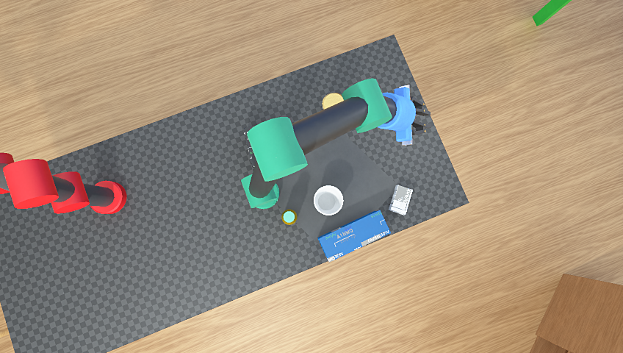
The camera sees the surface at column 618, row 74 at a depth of 190.1 cm.
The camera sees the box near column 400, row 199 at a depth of 105.1 cm.
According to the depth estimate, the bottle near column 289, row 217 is 95.0 cm from the camera.
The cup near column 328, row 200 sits 106.7 cm from the camera.
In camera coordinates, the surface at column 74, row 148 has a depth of 175.5 cm.
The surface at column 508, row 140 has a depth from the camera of 183.5 cm.
